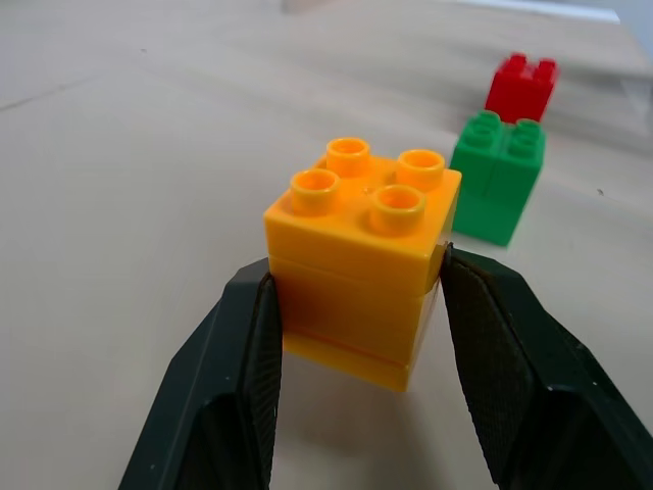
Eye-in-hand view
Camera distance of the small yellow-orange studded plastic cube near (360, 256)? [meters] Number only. 0.076
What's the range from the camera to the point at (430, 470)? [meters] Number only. 0.090
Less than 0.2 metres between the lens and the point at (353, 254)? yes
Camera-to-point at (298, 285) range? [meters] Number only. 0.085
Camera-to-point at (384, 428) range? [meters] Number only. 0.095
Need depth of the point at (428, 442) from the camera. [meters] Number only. 0.093
